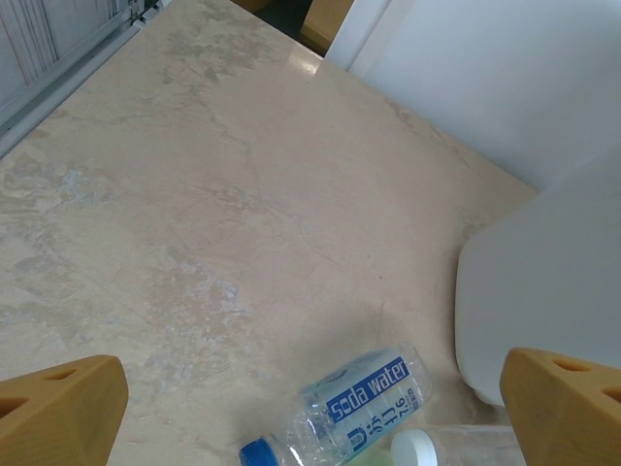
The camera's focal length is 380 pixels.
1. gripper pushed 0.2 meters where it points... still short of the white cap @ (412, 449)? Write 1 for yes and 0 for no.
0
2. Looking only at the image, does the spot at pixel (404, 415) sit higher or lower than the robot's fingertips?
In the image, the spot at pixel (404, 415) appears lower than the robot's fingertips.
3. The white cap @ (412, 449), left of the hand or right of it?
The white cap @ (412, 449)? right.
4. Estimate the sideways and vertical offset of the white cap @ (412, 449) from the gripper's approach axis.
The gripper should go 0.081 meters right and 0.210 meters down.
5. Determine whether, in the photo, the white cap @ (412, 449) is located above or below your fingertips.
The white cap @ (412, 449) appears below the fingertips in the photo.
